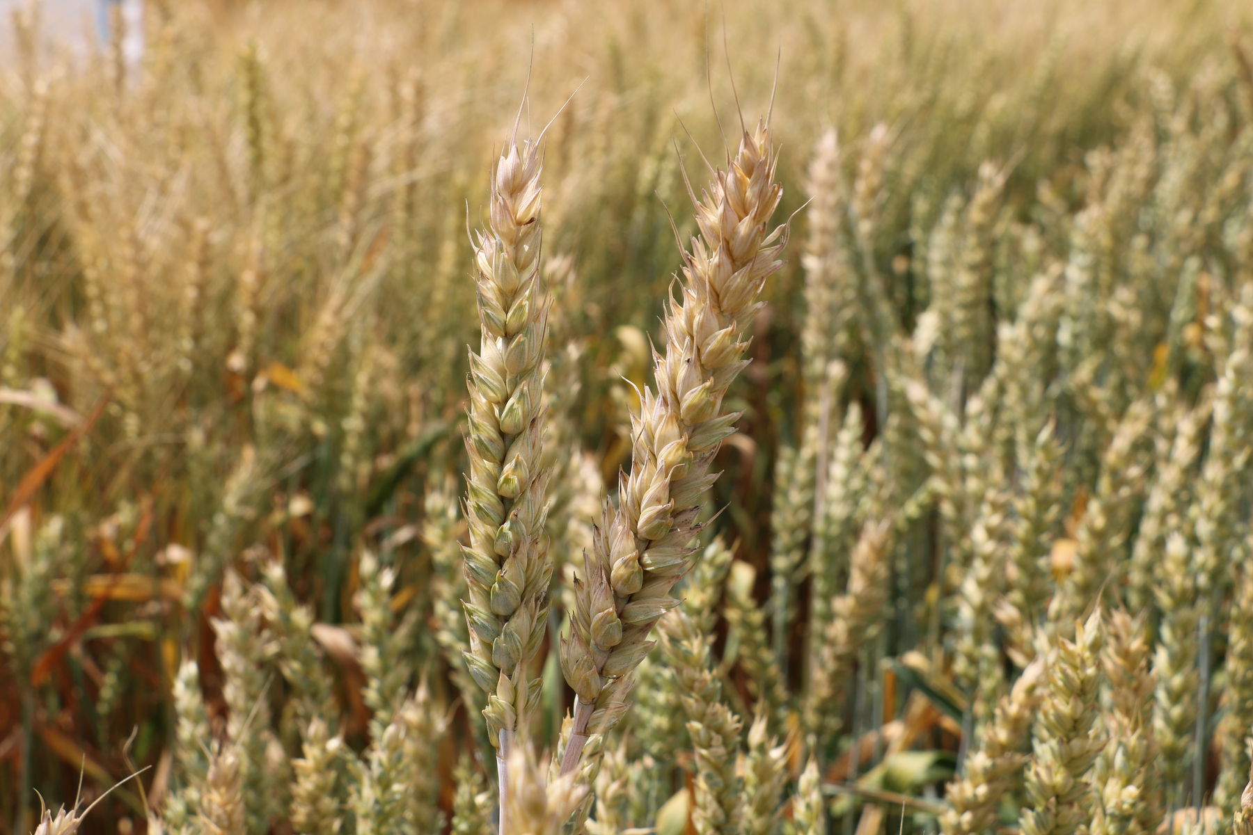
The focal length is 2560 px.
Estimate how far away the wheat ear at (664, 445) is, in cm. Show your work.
Opposite edges: (766, 129), (561, 772)
True span ~ 11.2 cm
Span in the image = sqrt((766 - 561)**2 + (772 - 129)**2) = 675 px
Depth = focal length * true span / span in the image = 2560 * 11.2 / 675 = 42.5 cm
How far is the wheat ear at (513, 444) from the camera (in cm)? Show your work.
Opposite edges: (509, 146), (504, 830)
True span ~ 11.5 cm
Span in the image = sqrt((509 - 504)**2 + (830 - 146)**2) = 684 px
Depth = focal length * true span / span in the image = 2560 * 11.5 / 684 = 43.0 cm
